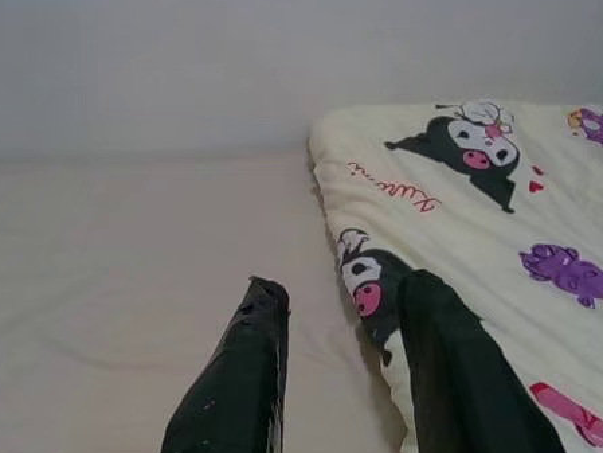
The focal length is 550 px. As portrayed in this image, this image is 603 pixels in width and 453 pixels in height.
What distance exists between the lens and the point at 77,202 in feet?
2.84

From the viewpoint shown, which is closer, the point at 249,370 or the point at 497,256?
the point at 249,370

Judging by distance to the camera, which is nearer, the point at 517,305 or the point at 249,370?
the point at 249,370

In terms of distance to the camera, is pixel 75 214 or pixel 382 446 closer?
pixel 382 446

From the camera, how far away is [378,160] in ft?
2.72

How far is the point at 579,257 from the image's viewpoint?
67.5 cm

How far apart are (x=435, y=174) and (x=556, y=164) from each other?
19.8 centimetres

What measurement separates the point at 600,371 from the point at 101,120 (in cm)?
80.5

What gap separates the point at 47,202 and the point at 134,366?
39.7 cm

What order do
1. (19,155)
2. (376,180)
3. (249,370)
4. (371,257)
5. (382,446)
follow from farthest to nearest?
1. (19,155)
2. (376,180)
3. (371,257)
4. (382,446)
5. (249,370)

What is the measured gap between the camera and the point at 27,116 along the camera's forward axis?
0.91 meters

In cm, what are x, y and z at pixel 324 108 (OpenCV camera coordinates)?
(3.8, -20.3, 95.2)

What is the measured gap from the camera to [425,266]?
0.64 meters

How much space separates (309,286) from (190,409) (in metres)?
0.64

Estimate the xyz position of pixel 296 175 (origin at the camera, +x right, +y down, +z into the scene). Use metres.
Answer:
(-0.010, -0.086, 0.938)

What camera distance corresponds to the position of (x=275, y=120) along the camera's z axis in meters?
0.95

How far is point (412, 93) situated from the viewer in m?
0.96

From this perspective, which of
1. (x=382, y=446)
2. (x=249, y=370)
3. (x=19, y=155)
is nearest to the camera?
(x=249, y=370)

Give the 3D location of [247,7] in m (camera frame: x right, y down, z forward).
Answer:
(-0.084, -0.341, 0.861)

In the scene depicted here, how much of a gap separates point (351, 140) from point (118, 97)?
0.39 metres

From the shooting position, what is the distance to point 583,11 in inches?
36.34

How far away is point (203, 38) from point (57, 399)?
22.91 inches

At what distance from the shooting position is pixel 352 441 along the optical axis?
0.52 metres
